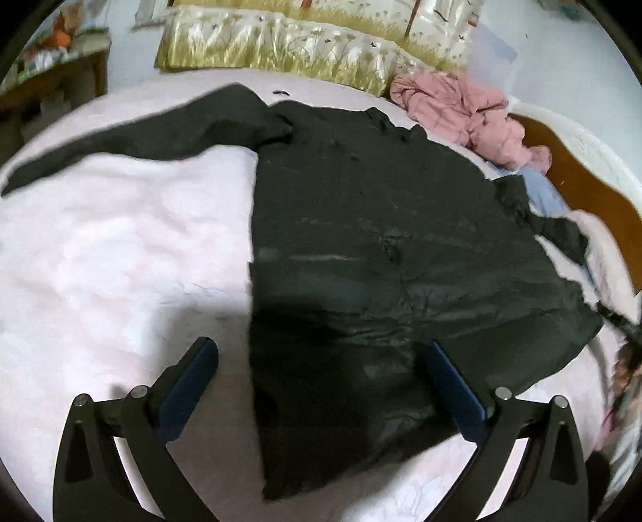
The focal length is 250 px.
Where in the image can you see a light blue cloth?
(542,193)

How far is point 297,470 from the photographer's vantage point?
8.1 cm

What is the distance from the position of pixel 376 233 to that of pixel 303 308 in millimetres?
100

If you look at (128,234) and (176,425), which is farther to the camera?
(128,234)

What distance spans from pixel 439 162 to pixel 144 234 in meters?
0.49

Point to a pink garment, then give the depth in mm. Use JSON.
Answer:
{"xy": [462, 113], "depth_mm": 816}

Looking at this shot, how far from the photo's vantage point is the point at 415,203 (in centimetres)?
26.0

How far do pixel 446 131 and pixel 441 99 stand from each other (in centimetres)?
19.8

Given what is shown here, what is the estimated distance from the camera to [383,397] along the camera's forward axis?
0.11 meters

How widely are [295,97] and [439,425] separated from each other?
72.2cm

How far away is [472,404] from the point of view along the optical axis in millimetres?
68

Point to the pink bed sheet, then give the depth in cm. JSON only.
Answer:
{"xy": [120, 249], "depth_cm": 13.2}

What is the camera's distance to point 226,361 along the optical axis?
0.363ft

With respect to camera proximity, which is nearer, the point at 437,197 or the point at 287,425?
the point at 287,425

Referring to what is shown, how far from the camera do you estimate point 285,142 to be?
0.28 m

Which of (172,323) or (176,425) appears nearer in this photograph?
(176,425)

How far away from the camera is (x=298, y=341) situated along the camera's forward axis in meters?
0.12

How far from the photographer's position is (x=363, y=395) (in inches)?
4.29

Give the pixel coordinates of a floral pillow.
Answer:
(281, 48)

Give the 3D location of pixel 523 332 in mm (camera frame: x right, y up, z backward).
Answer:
(188, -59, -163)

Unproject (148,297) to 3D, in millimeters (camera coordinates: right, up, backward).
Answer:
(-100, -17, -118)

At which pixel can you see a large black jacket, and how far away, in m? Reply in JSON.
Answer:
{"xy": [381, 249], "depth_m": 0.184}
